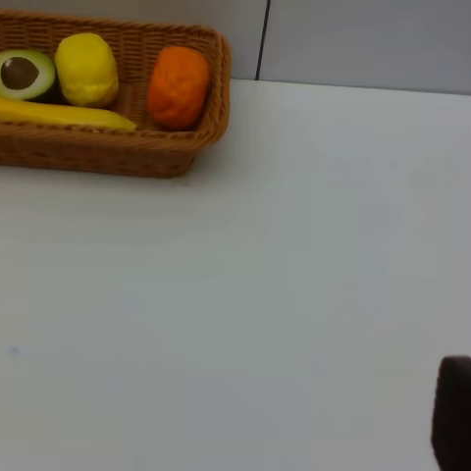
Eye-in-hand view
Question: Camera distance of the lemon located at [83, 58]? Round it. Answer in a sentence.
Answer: Seen from the camera, the lemon located at [83, 58] lies at a depth of 55 cm.

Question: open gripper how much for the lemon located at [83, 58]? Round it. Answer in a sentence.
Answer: The width across the lemon located at [83, 58] works out to 6 cm.

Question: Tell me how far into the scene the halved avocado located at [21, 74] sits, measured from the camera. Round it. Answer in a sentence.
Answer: Along the camera's viewing axis, the halved avocado located at [21, 74] is 56 cm out.

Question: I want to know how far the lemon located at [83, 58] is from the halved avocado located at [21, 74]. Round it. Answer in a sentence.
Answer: The direct distance between the lemon located at [83, 58] and the halved avocado located at [21, 74] works out to 6 cm.

